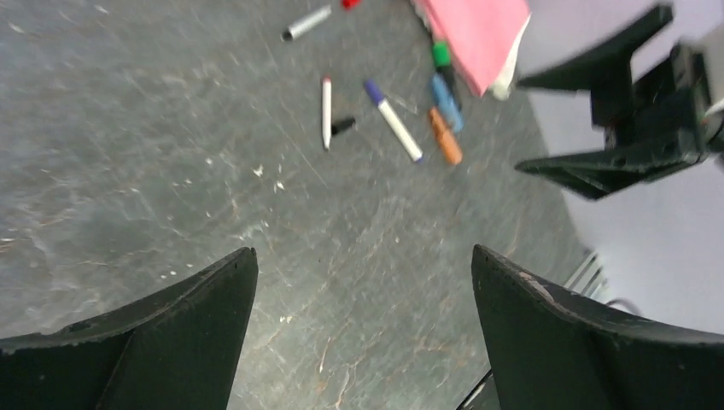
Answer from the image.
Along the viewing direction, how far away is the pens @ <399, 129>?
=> It's about 18.7 inches away.
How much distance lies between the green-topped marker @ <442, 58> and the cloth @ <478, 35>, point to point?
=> Straight line: 3.8 inches.
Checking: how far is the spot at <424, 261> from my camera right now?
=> Estimated at 18.5 inches.
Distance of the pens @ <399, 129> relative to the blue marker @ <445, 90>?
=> Around 4.4 inches, point to point.
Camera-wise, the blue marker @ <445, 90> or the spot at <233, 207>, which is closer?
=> The nearer one is the spot at <233, 207>.
